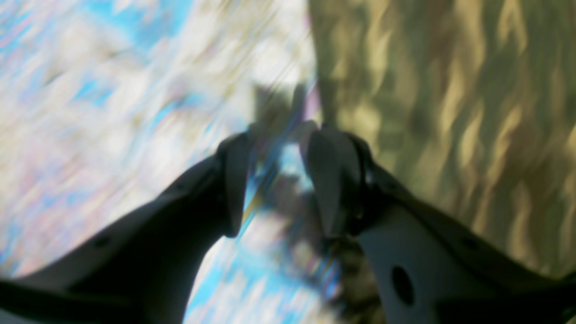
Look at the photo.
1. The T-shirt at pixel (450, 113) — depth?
152 mm
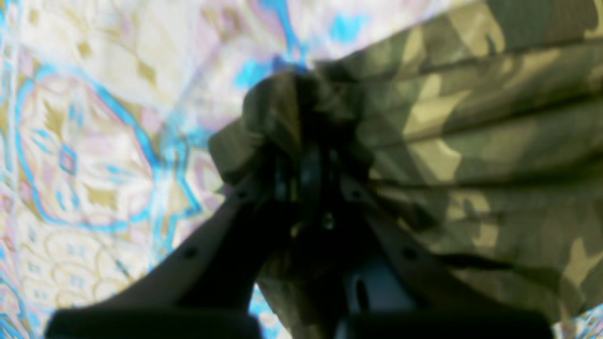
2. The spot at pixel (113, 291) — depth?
172 mm
